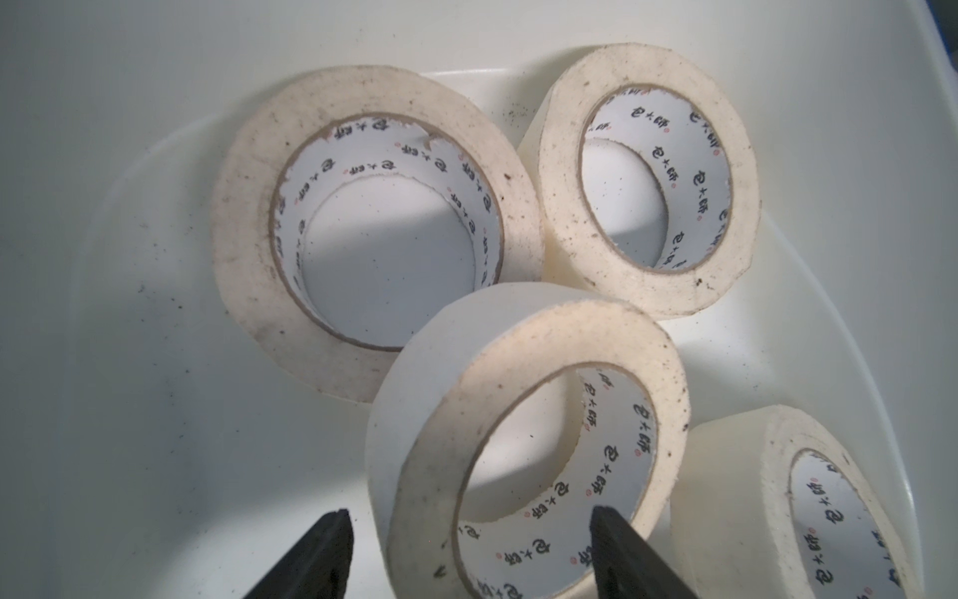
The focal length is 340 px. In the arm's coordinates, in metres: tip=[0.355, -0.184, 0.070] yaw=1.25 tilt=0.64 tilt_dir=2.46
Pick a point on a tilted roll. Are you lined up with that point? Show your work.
Tilted roll: at (517, 363)
Going straight down, the gripper lands at: (444, 450)
Offset right in the picture ≈ 0.007 m
Offset up in the picture ≈ 0.036 m
Picture right, in the arm's axes = (cos(yaw), sin(yaw)) = (cos(1.25), sin(1.25)) = (0.315, 0.949)
Picture up, in the arm's axes = (-sin(yaw), cos(yaw)) = (-0.949, 0.315)
Move = offset right * picture right + offset up * picture up = 0.007 * (0.315, 0.949) + 0.036 * (-0.949, 0.315) = (-0.032, 0.018) m
New position = tip + move = (0.355, -0.184) + (-0.032, 0.018) = (0.323, -0.166) m
Length of the move = sqrt((-0.032)^2 + 0.018^2) = 0.037 m
Lined up (within 0.02 m)? 0.037 >= 0.02, so no
